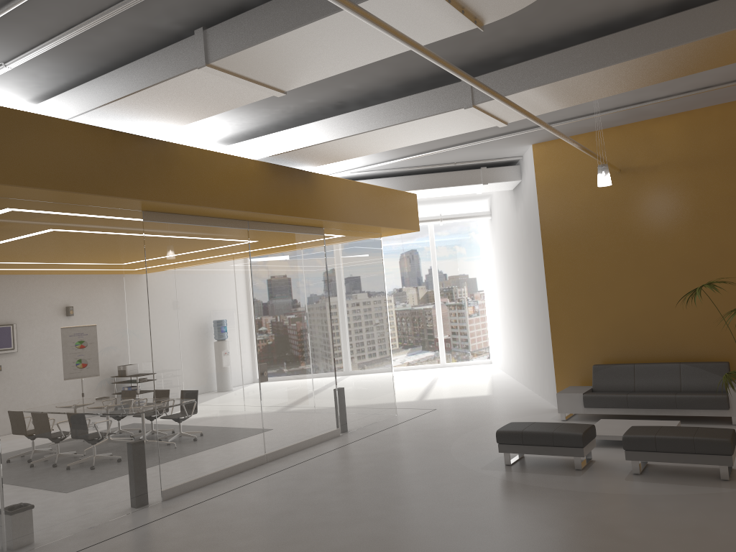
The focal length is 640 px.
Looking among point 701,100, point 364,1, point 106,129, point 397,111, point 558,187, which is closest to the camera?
point 364,1

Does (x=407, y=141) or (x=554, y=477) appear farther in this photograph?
(x=407, y=141)

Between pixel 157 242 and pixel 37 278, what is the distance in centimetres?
150

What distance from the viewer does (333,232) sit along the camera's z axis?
1038 cm

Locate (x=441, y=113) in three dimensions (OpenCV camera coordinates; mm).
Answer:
(811, -1784, 7016)

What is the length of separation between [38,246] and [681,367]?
28.1ft

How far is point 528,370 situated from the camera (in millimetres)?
13055

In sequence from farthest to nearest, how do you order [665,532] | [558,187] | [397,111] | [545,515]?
1. [558,187]
2. [397,111]
3. [545,515]
4. [665,532]

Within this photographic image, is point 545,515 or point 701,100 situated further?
point 701,100

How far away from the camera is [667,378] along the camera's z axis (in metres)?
9.38

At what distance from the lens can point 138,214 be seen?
7.23 m

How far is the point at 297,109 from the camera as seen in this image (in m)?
7.97

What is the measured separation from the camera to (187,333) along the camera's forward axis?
7.66m

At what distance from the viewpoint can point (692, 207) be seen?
31.4 feet

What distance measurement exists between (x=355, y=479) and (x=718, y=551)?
12.7 ft

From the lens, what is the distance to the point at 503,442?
24.2 feet

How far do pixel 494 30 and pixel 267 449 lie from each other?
5908 millimetres

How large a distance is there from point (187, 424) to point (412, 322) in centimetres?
1191

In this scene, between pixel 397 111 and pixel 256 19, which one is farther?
pixel 397 111

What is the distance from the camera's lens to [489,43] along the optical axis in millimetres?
6405

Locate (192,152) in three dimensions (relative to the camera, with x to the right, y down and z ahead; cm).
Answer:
(-202, -143, 735)

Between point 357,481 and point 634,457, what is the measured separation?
9.79 ft

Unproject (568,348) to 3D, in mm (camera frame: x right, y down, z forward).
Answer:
(3330, 1214, 10603)
